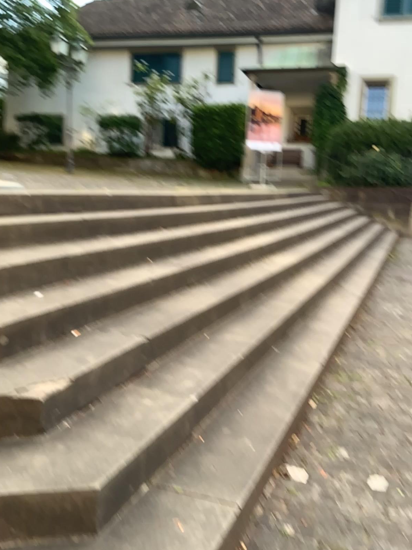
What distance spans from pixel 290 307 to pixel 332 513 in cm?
230

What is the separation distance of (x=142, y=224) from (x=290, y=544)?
3.08m

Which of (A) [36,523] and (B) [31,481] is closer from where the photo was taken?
(A) [36,523]

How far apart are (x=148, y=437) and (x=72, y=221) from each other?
6.99 ft

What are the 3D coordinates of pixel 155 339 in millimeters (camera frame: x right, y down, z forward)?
(-258, 329, 2892)

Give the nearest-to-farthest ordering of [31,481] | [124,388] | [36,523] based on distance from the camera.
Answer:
1. [36,523]
2. [31,481]
3. [124,388]

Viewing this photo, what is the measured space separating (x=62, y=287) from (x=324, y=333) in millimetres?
2112

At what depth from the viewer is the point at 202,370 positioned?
288cm

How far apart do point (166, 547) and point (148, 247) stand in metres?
2.62

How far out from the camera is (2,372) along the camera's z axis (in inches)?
83.1

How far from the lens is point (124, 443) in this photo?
79.2 inches

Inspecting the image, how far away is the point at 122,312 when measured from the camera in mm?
2957

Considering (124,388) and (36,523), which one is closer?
(36,523)

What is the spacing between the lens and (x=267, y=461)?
2274 mm

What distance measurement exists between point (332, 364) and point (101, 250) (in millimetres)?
1755

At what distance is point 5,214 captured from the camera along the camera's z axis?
11.4 ft

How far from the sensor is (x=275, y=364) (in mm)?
3225

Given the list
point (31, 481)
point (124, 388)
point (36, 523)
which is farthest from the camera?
point (124, 388)

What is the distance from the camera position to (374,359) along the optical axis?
168 inches

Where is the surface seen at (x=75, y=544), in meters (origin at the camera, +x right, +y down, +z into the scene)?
(-0.38, 0.77, 1.64)

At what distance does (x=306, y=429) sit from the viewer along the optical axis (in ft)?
8.89

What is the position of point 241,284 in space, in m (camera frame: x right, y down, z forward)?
(0.28, 0.07, 4.40)
